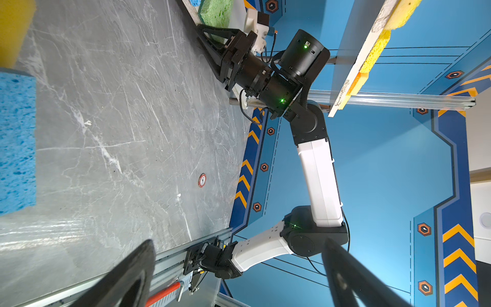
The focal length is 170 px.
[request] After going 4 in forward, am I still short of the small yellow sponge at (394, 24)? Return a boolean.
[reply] true
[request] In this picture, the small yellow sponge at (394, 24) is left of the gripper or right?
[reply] right
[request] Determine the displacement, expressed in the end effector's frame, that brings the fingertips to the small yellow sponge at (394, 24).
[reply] right 8.4 in, up 4.9 in, forward 8.4 in
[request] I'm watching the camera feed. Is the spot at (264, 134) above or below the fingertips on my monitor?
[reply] above
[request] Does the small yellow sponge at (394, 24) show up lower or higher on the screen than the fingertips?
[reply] higher
